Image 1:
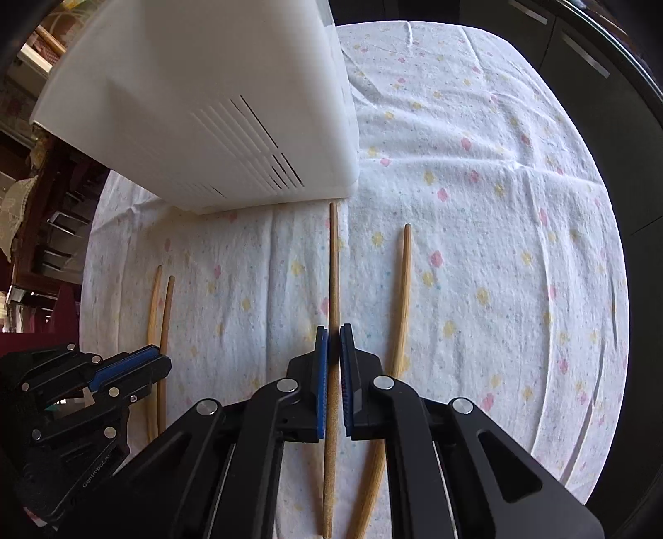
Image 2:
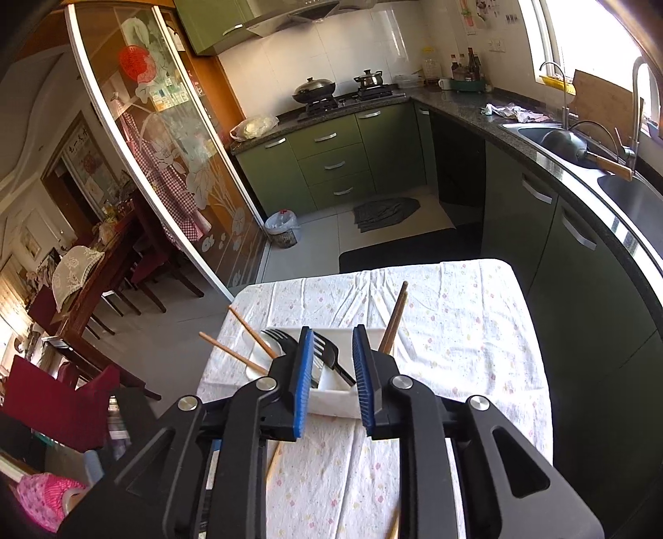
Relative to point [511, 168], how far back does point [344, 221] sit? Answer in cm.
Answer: 134.8 cm.
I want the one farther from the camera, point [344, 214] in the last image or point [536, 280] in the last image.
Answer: Point [344, 214] in the last image.
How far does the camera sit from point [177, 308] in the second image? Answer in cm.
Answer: 186.6 cm.
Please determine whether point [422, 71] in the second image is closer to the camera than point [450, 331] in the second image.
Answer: No.
